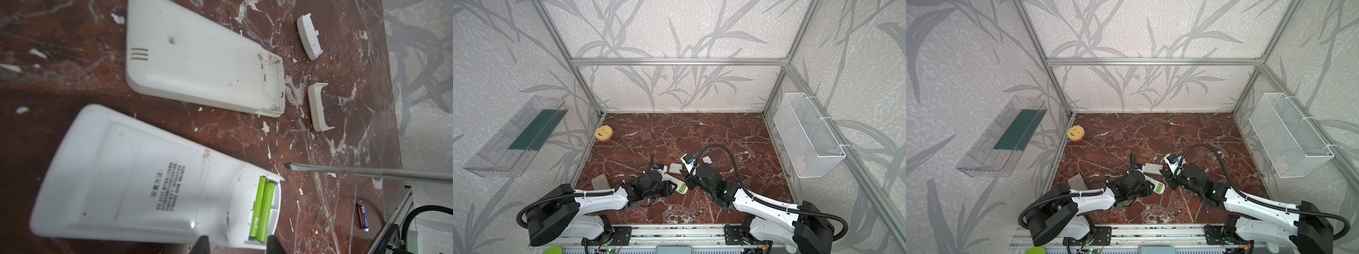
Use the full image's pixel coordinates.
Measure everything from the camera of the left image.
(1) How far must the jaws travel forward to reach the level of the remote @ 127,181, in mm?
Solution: 6
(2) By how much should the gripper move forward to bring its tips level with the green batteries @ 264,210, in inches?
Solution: 1.6
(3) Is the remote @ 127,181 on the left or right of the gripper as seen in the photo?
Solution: left
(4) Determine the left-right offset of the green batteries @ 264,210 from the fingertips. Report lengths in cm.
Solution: right by 2.2
